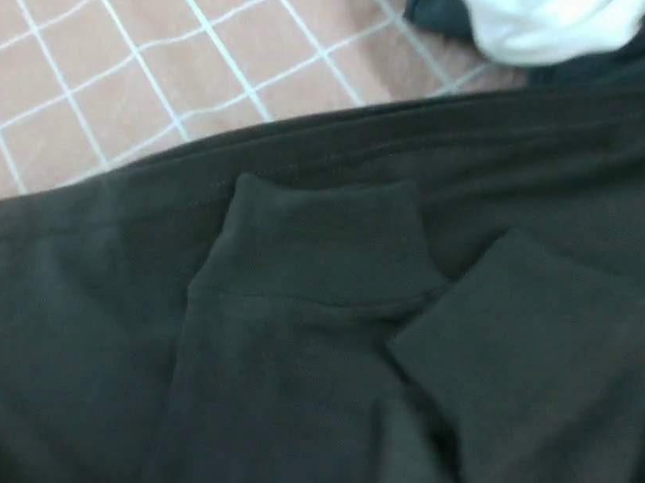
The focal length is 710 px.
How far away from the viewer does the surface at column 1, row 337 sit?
Approx. 11.7 in
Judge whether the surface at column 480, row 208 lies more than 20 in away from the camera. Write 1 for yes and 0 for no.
0
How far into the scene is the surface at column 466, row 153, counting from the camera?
Approx. 12.4 in
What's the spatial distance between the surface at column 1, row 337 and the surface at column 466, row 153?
Approx. 8.5 in
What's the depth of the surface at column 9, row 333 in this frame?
Approx. 11.7 in
